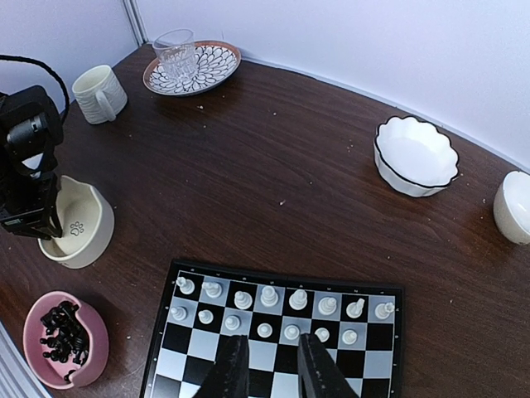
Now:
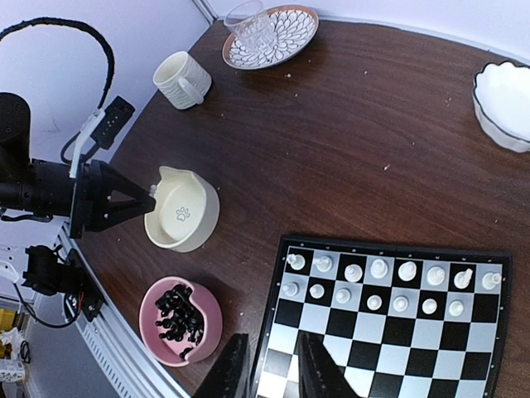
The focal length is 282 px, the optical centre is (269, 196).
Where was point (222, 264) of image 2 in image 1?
[111, 284]
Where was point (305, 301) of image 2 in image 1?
[194, 326]
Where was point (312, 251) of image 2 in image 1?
[202, 277]
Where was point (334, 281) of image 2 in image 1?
[223, 308]
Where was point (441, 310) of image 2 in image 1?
[334, 338]
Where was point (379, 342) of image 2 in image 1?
[271, 369]
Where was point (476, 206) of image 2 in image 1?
[369, 243]
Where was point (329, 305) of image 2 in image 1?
[218, 332]
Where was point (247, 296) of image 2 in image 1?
[134, 319]
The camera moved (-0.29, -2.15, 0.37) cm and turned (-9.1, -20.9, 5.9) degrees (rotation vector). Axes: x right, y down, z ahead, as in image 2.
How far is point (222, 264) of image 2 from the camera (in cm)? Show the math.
In image 1: (111, 284)
Lens distortion: too large to triangulate
Depth by eye ≈ 38.7 cm
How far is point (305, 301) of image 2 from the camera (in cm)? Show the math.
In image 1: (194, 326)
Lens distortion: too large to triangulate
Depth by eye ≈ 30.5 cm
